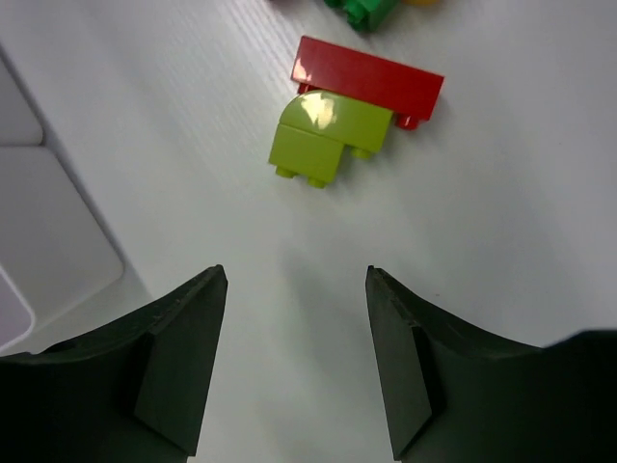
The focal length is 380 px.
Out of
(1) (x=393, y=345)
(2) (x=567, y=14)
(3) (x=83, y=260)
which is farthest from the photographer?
(3) (x=83, y=260)

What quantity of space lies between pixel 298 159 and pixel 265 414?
17.0cm

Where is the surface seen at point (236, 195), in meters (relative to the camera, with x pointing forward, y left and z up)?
(0.216, 0.043, 0.021)

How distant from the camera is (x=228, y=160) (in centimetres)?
21.2

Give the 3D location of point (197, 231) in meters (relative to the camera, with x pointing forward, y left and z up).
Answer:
(0.225, 0.068, 0.000)

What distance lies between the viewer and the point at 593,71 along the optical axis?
0.174m

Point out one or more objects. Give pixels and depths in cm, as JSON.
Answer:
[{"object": "lime green brick", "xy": [323, 139], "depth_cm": 17.4}, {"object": "tray", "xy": [39, 231], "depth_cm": 18.9}, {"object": "red brick", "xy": [371, 82], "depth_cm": 16.4}]

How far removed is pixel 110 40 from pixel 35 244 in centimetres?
11.7

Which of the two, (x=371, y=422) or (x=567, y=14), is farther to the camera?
(x=371, y=422)

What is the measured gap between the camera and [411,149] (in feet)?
0.641

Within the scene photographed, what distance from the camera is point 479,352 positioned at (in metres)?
0.067

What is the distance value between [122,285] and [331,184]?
149 mm

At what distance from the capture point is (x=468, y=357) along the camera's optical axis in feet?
0.198

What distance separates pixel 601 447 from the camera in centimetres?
3.7

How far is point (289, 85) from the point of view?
198mm

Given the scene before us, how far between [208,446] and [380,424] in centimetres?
12.1

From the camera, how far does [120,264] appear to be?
23.1 centimetres

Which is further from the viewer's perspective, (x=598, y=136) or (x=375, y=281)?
(x=598, y=136)
